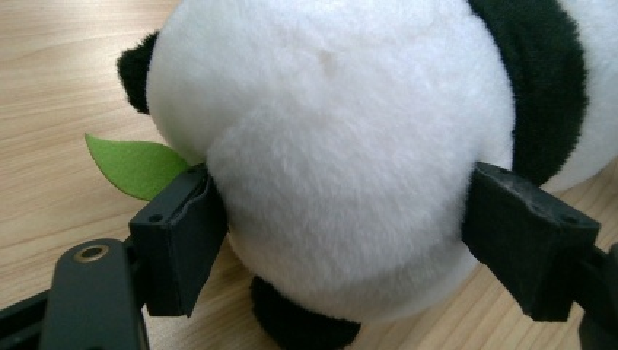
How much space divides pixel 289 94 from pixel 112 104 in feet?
0.478

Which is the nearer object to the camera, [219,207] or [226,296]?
[219,207]

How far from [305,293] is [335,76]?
0.064 metres

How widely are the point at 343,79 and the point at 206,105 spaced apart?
3.9 cm

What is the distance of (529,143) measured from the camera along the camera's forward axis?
0.107m

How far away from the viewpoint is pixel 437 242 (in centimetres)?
8.1

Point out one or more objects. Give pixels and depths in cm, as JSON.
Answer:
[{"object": "green felt leaf", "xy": [131, 166], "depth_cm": 14.9}]

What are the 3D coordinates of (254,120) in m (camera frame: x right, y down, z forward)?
(-0.015, -0.015, 0.085)

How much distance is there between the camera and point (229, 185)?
8.2 centimetres

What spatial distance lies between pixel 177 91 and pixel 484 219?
85 millimetres

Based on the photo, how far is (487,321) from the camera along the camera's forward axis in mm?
155

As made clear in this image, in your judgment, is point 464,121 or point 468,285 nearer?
point 464,121

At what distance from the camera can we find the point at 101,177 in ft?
0.492

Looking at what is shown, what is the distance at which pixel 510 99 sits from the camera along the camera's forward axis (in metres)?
0.101

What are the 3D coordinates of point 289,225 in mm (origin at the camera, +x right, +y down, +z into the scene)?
(-6, 14, 88)

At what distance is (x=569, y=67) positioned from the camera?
10.4 centimetres

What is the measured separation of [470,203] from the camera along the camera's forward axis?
8.2cm
